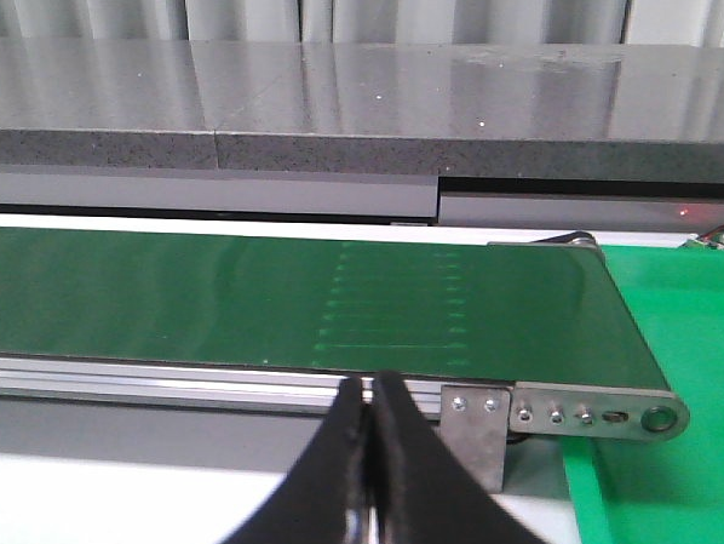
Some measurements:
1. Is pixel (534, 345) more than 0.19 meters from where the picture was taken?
Yes
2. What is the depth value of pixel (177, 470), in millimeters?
I'd estimate 342 millimeters.
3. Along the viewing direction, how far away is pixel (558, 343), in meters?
The depth is 0.31 meters.
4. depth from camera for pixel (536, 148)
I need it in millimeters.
Close to 549 millimeters.
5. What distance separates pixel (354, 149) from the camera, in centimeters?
I'd say 58 centimeters.
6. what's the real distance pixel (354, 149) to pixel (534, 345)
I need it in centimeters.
My estimate is 32 centimeters.
